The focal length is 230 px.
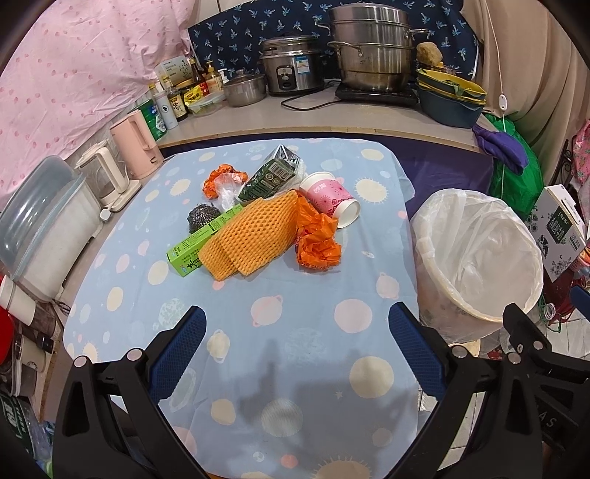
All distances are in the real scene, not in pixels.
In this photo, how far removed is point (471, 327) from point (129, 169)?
3.368 ft

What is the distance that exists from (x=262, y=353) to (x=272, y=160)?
0.848ft

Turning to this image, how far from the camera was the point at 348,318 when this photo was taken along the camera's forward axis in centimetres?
26.3

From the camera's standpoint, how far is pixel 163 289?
31.9 cm

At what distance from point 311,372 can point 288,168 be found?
10.76 inches

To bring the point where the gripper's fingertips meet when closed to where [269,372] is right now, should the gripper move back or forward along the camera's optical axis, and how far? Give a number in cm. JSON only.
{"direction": "forward", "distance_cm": 9.9}

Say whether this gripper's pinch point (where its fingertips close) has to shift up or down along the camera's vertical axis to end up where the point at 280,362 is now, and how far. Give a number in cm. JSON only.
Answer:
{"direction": "down", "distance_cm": 11.0}

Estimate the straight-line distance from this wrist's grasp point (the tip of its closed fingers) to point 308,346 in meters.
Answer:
0.149

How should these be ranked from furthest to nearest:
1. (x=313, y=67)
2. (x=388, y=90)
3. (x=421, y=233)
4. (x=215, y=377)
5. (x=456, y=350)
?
1. (x=313, y=67)
2. (x=388, y=90)
3. (x=421, y=233)
4. (x=215, y=377)
5. (x=456, y=350)

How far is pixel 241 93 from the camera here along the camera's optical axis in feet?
2.449

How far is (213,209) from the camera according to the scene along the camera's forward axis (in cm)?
36.6

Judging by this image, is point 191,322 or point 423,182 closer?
point 191,322

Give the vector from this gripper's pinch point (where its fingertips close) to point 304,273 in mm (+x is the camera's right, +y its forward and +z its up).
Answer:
(12, 179, -14)

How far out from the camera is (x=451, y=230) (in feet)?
1.239

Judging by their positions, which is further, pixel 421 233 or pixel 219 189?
pixel 219 189

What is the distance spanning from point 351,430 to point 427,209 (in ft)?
1.041

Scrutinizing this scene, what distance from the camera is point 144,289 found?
0.323 m

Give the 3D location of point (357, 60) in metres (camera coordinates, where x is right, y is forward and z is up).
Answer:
(0.191, 0.519, 0.550)

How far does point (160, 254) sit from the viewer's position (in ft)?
1.210

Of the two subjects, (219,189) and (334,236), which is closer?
(334,236)

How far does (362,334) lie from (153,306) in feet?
1.028

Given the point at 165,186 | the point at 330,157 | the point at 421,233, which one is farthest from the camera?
the point at 165,186

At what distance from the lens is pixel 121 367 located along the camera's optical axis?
0.053 m

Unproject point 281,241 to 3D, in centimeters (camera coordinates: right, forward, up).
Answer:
(-2.1, 31.8, -0.4)

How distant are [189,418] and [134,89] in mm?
1189

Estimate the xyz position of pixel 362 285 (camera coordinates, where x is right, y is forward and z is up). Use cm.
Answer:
(8.9, 28.8, -6.2)

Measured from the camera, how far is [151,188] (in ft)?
1.759
